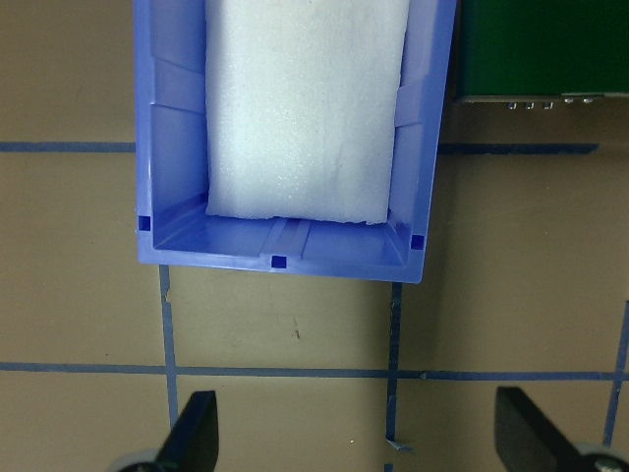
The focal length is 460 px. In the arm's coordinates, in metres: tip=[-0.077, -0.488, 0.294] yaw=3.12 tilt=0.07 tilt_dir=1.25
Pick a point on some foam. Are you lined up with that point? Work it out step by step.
Foam: pixel (302, 73)
Where the gripper would land: (341, 278)
Gap right in the picture ≈ -0.029 m
Gap up in the picture ≈ 0.152 m
Picture right, in the arm's axes = (cos(yaw), sin(yaw)) = (cos(3.12), sin(3.12)) = (-1.000, 0.022)
Picture up, in the arm's axes = (-sin(yaw), cos(yaw)) = (-0.022, -1.000)
Move = gap right * picture right + gap up * picture up = -0.029 * (-1.000, 0.022) + 0.152 * (-0.022, -1.000) = (0.026, -0.153) m
New position = tip + move = (-0.077, -0.488) + (0.026, -0.153) = (-0.051, -0.641) m
Length of the move = sqrt(0.026^2 + (-0.153)^2) = 0.155 m
Lined up (within 0.02 m)? 0.155 >= 0.02, so no
